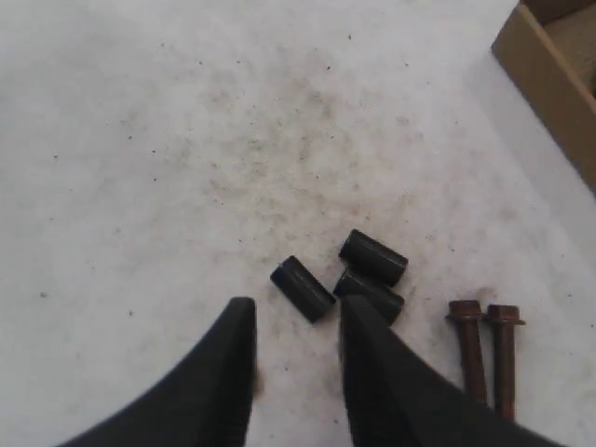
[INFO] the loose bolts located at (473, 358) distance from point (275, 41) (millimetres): 219
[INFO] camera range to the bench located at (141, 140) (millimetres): 272
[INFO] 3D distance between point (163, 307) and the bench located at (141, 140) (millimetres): 99
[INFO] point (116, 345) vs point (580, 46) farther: point (580, 46)
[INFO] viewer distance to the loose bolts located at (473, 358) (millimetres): 232
